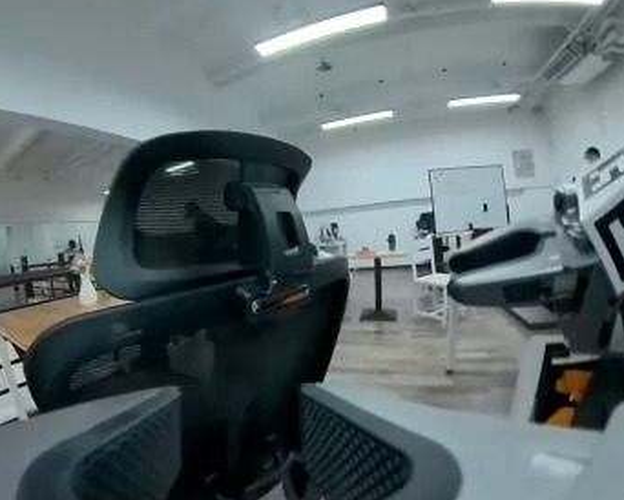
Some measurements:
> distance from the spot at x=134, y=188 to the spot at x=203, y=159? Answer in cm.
8.8 centimetres
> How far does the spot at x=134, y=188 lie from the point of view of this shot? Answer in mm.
245 millimetres
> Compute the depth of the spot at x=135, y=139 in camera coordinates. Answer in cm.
209.9 centimetres
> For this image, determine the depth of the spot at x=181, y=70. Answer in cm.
262.0 centimetres
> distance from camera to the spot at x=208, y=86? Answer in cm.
318.2 centimetres
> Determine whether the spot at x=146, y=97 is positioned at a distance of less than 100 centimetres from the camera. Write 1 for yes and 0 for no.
0
